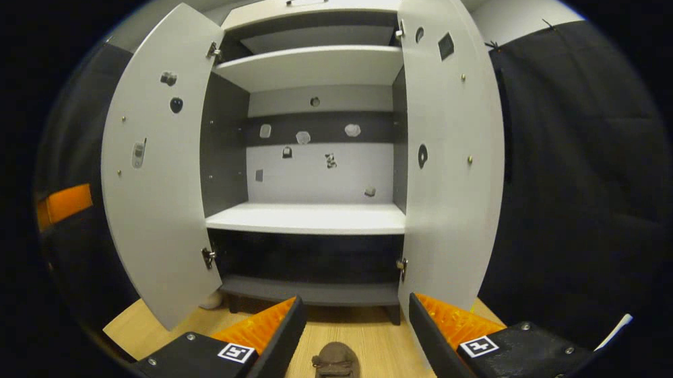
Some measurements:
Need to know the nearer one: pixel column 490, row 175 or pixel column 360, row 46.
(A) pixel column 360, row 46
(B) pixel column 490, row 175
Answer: (B) pixel column 490, row 175
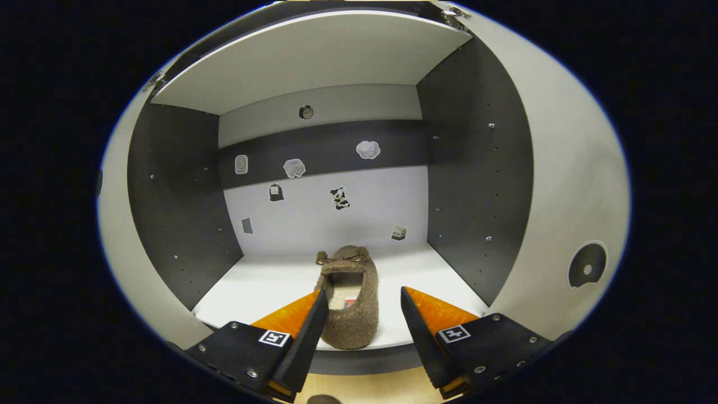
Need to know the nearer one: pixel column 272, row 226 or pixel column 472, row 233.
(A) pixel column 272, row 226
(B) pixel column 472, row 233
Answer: (B) pixel column 472, row 233
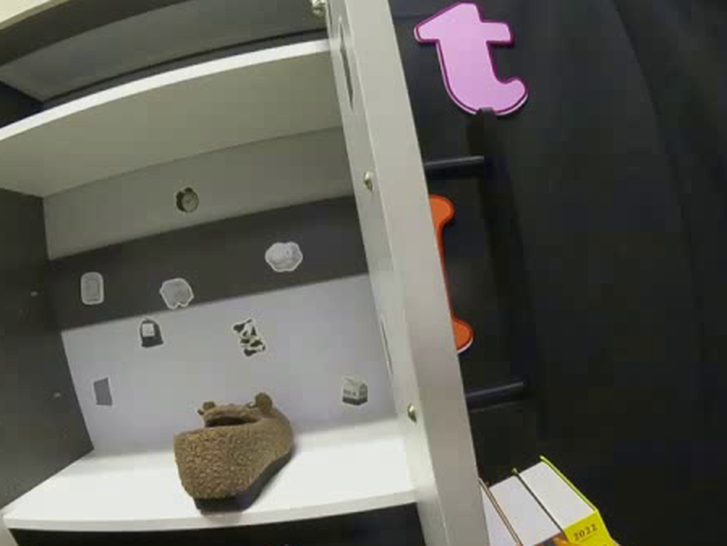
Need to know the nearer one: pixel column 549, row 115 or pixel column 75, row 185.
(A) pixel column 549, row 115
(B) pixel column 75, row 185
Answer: (B) pixel column 75, row 185
